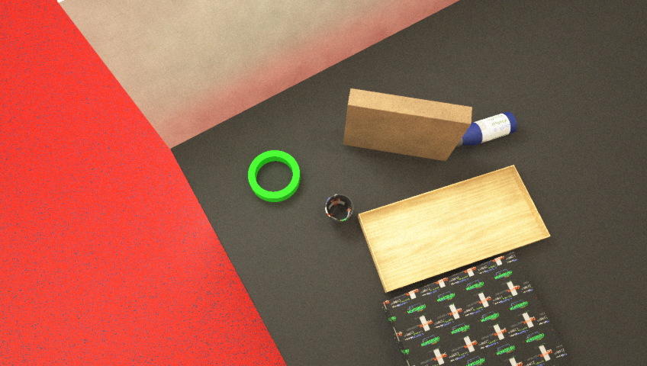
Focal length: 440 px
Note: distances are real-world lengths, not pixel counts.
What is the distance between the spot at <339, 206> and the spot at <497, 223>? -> 31.0 centimetres
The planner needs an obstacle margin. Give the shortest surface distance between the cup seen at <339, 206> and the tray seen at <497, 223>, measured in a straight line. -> 1.5 centimetres
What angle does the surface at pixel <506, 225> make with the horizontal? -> 0 degrees
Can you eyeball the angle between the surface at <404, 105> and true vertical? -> 90 degrees
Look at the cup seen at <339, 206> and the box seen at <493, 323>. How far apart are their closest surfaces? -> 16.2 centimetres
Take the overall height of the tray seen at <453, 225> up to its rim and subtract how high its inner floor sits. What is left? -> 2.0 centimetres
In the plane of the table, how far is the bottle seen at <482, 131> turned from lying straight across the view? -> 19 degrees
